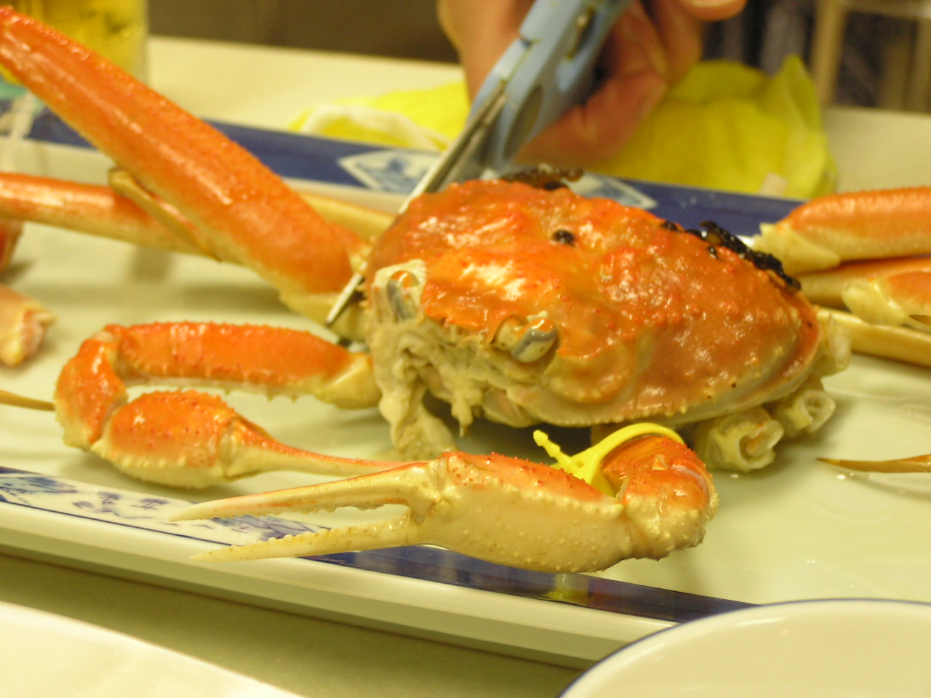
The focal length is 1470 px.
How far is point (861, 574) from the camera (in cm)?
39.2
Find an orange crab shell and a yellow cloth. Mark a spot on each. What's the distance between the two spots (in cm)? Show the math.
Orange crab shell: at (604, 296), depth ~ 40.6 cm
Yellow cloth: at (668, 142), depth ~ 65.9 cm
Difference in the image plane ~ 9.4 cm
Depth difference = 65.9 - 40.6 = 25.3 cm
Total distance = sqrt(difference in the image plane**2 + depth difference**2) = sqrt(9.4**2 + 25.3**2) = 27.0 cm
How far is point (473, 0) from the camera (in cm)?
67.8
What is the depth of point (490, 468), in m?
0.36
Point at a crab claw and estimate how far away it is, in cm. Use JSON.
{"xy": [502, 510], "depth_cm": 35.6}
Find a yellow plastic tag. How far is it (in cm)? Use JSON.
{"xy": [598, 451], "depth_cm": 39.5}
